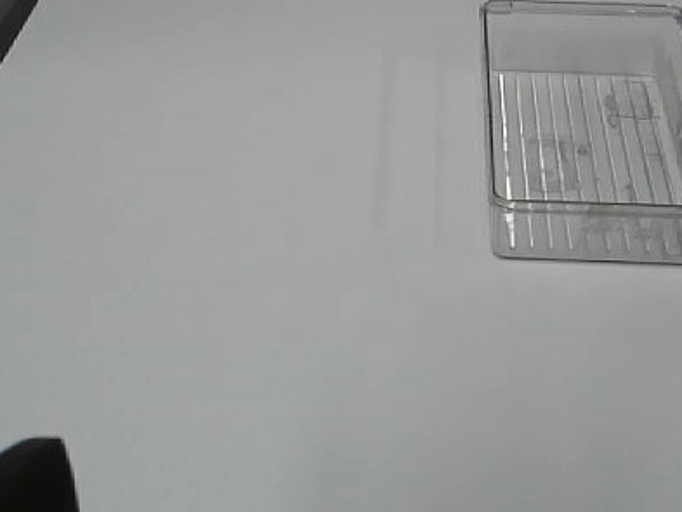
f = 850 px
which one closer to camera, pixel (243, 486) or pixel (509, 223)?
pixel (243, 486)
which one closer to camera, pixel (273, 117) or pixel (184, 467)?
pixel (184, 467)
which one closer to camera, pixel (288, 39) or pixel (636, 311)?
pixel (636, 311)
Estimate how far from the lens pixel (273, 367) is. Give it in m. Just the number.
0.426
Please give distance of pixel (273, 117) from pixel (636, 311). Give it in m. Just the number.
0.258
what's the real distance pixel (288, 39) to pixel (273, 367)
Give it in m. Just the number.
0.278
